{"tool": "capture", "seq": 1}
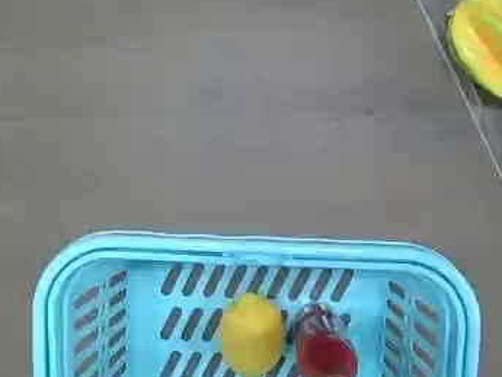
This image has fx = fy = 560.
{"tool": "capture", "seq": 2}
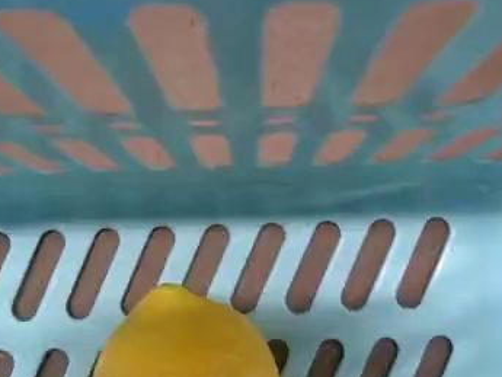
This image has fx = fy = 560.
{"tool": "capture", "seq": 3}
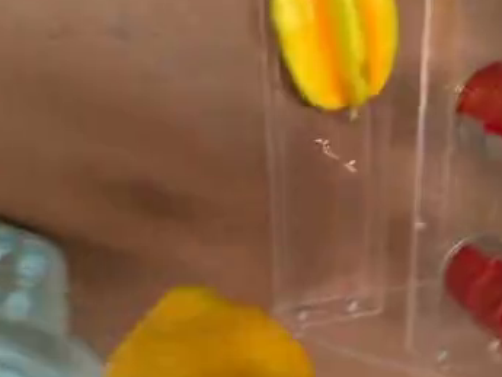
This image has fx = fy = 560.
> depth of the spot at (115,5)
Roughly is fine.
34 cm
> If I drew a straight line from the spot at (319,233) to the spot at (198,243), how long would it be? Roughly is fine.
9 cm
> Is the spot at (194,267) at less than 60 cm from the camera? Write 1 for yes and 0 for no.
1
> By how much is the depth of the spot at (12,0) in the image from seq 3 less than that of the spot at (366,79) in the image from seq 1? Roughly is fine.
23 cm
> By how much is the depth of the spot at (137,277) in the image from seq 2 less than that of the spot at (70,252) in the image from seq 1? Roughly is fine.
17 cm
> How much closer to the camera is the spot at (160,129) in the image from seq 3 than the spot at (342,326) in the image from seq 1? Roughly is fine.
18 cm
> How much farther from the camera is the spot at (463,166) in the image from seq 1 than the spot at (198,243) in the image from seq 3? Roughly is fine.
16 cm
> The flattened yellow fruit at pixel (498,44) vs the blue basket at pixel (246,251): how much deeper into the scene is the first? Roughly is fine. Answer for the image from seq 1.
10 cm
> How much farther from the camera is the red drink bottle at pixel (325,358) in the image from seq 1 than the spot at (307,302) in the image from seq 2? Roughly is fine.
22 cm
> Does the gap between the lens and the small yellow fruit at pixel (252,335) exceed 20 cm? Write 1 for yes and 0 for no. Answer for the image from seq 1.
1
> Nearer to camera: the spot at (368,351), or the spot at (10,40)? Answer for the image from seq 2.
The spot at (10,40)
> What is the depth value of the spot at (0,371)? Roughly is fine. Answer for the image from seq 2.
22 cm
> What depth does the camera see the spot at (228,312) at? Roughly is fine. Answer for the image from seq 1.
53 cm
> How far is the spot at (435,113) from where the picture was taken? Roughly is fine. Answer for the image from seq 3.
41 cm
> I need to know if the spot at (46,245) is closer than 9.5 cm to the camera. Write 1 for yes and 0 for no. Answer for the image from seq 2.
0
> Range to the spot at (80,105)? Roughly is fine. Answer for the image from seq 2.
12 cm
